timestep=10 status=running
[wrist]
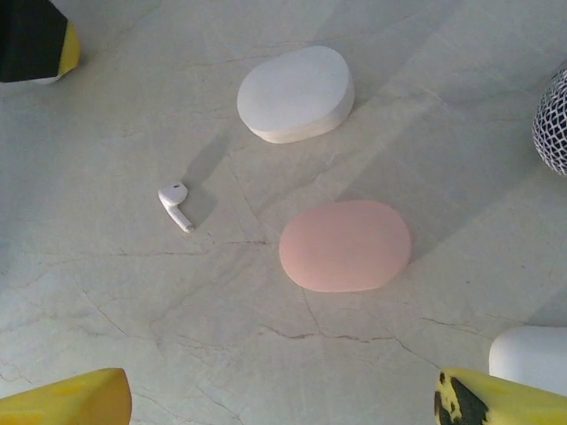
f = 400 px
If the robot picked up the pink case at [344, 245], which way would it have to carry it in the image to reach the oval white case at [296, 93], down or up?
Up.
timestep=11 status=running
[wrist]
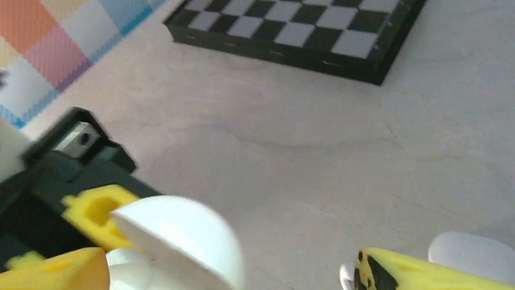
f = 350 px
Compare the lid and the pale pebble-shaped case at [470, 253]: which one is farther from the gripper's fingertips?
The pale pebble-shaped case.
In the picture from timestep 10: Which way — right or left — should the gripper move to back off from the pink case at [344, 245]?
Left.
